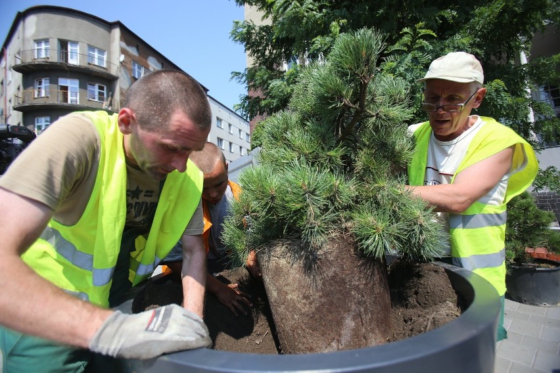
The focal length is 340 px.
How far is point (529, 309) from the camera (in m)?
3.77
